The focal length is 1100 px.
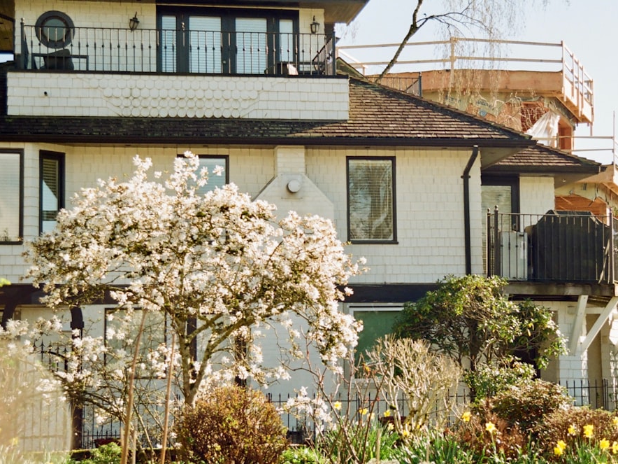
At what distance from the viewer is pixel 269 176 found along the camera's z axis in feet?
65.5

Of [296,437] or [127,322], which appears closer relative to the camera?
[127,322]

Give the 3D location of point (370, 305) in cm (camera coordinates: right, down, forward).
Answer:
(109, 131, 1961)

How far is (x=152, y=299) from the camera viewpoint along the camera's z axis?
44.3ft

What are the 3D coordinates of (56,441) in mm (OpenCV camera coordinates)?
(-3613, 3007, 15805)

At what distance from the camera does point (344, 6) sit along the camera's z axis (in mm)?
21446

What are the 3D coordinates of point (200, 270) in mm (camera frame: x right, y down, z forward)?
(-1360, 481, 13768)

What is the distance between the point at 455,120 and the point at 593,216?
3184 mm

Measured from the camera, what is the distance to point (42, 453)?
13.3 m

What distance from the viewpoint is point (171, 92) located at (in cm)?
1999

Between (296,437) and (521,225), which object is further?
(521,225)

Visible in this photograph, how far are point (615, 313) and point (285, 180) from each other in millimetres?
7839

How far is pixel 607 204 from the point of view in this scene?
27828 millimetres

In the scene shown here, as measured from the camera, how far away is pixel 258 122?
65.8 feet

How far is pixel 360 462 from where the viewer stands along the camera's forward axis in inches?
485

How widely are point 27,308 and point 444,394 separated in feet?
26.6

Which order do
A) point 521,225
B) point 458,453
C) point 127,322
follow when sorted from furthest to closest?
point 521,225 → point 127,322 → point 458,453

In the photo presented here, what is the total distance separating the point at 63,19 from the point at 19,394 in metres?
9.10

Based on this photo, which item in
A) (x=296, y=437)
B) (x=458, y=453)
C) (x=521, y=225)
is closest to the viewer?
(x=458, y=453)

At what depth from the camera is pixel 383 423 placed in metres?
16.5

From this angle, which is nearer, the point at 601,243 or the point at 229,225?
the point at 229,225

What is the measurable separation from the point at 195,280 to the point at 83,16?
8.93m

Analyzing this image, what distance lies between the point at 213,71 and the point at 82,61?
95.1 inches
